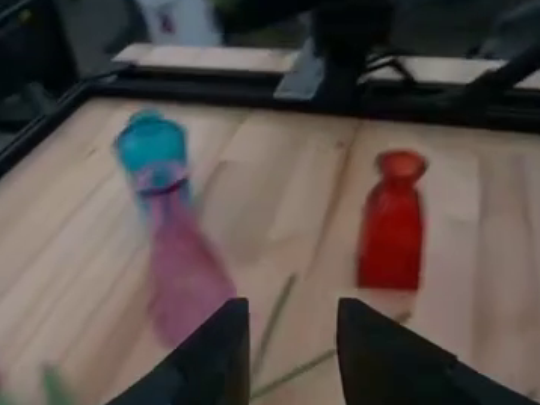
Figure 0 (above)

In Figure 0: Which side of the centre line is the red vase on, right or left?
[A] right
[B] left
[A]
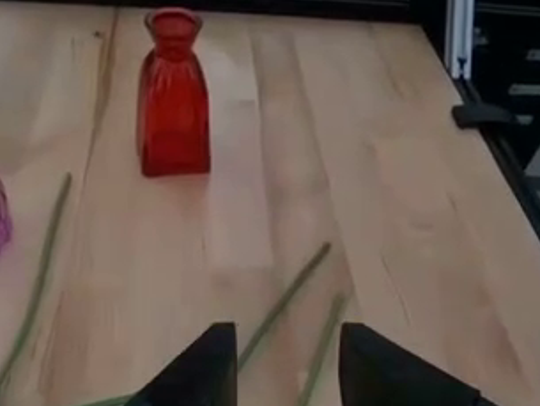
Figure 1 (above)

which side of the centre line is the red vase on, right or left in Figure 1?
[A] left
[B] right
[A]
